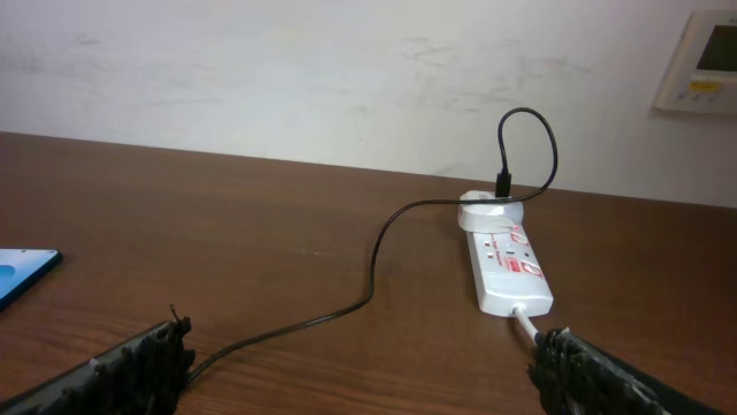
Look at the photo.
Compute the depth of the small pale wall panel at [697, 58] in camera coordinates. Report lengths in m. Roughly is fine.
0.49 m, roughly.
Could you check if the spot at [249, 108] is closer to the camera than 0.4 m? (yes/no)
no
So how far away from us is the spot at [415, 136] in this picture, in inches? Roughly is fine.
24 in from the camera.
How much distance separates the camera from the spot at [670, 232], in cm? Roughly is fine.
About 50 cm.
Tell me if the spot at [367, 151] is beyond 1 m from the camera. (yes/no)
no
